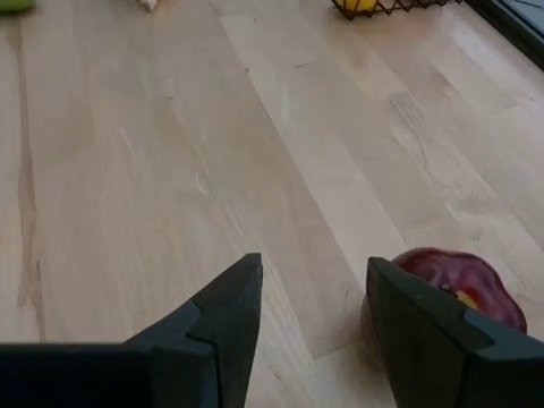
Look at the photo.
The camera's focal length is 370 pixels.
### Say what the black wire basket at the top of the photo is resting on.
The wooden surface.

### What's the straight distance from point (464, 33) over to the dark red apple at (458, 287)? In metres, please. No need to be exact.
0.36 metres

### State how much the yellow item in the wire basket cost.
I can't tell from the photo what it cost.

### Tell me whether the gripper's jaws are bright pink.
No, the gripper's jaws are black.

